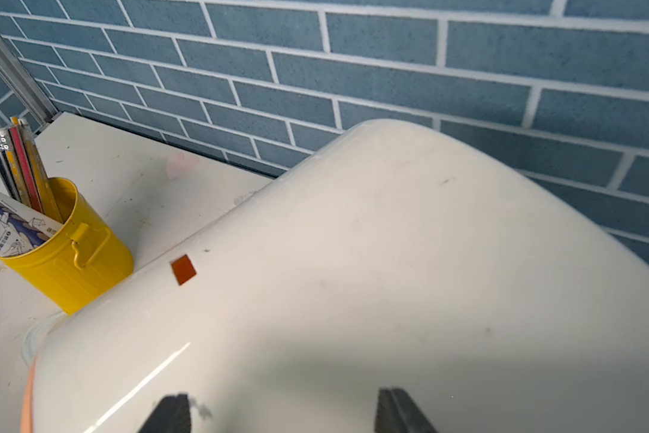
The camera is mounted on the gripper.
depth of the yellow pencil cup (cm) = 39.2
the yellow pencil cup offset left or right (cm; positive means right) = -18.9
